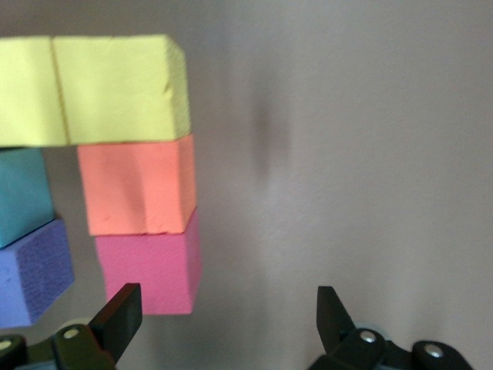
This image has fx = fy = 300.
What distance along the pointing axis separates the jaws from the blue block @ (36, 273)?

approx. 4.7 centimeters

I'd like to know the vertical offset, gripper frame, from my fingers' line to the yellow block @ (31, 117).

up by 10.2 centimeters

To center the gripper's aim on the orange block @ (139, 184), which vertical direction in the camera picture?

up

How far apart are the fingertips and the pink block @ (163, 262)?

approx. 5.9 centimeters

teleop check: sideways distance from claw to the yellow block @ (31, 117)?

left by 11.4 centimeters

